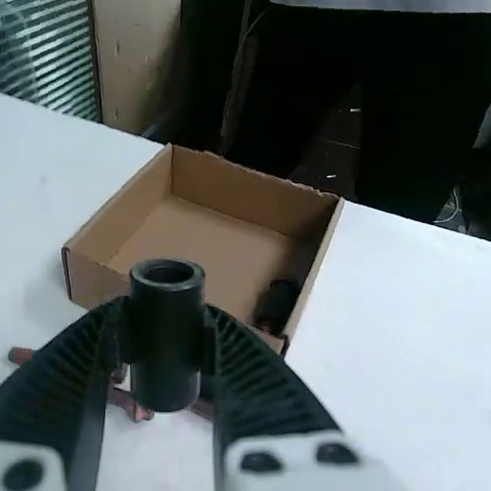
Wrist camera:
Query: Before I do anything, I need to know how wide the black sleeve is.
(A) 1 centimeter (B) 3 centimeters
Result: B
Query: The black sleeve length?
(A) 20 centimeters (B) 4 centimeters (C) 12 centimeters (D) 7 centimeters
Result: B
Query: Pick the farther one: the black sleeve or the box.
(A) the box (B) the black sleeve
Result: A
